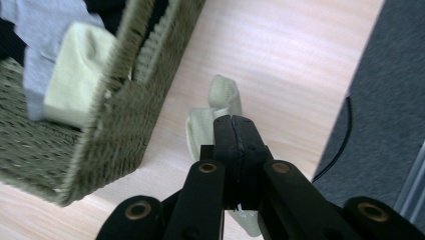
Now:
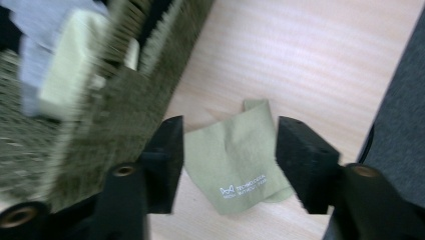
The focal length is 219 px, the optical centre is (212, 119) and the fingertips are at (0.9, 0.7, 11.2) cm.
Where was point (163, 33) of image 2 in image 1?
[157, 49]
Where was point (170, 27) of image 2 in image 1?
[162, 43]
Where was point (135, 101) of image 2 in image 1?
[135, 107]
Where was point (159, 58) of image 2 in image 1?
[154, 70]
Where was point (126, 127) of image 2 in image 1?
[127, 129]
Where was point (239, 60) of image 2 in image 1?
[223, 66]
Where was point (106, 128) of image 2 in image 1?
[112, 131]
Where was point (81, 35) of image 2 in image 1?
[79, 45]
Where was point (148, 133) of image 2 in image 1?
[145, 132]
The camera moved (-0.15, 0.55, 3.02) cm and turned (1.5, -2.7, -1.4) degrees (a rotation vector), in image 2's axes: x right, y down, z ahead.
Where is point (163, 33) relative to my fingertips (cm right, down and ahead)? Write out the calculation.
In image 1: (157, 49)
Lens distortion: small
Corrected for the turn = (157, 49) rotated by (-1.5, 2.7, 1.4) degrees = (170, 55)
Parallax in y = 55 - 33 = 22 px
Pixels from centre = 55 - 119 = -64 px
Depth = (focal length * move down - pixels from centre * move ahead) / parallax = (219 * 0.55 - (-64) * 3.02) / 22 = (120.45 - (-193.28)) / 22 = 313.73 / 22 = 14.3 cm
Right of the camera = (x - centre x) * depth / focal length = (163 - 212) * 14.3 / 219 = -3.2 cm
Down from the camera = (y - centre y) * depth / focal length = (33 - 119) * 14.3 / 219 = -5.6 cm
From the fingertips = (right, down, depth) - fingertips = (-3.2, -5.6, 14.3) - (0.9, 0.7, 11.2) = (-4.1, -6.3, 3.1) cm
Would closing now pinch that exact spot? no
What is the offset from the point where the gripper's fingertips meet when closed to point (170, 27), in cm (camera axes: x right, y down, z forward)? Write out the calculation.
In image 1: (162, 43)
Lens distortion: small
Corrected for the turn = (162, 43) rotated by (-1.5, 2.7, 1.4) degrees = (175, 49)
Parallax in y = 49 - 27 = 22 px
Pixels from centre = 49 - 119 = -70 px
Depth = (focal length * move down - pixels from centre * move ahead) / parallax = (219 * 0.55 - (-70) * 3.02) / 22 = (120.45 - (-211.4)) / 22 = 331.85 / 22 = 15.1 cm
Right of the camera = (x - centre x) * depth / focal length = (170 - 212) * 15.1 / 219 = -2.9 cm
Down from the camera = (y - centre y) * depth / focal length = (27 - 119) * 15.1 / 219 = -6.3 cm
From the fingertips = (right, down, depth) - fingertips = (-2.9, -6.3, 15.1) - (0.9, 0.7, 11.2) = (-3.8, -7.0, 3.9) cm
Would closing now pinch that exact spot? no
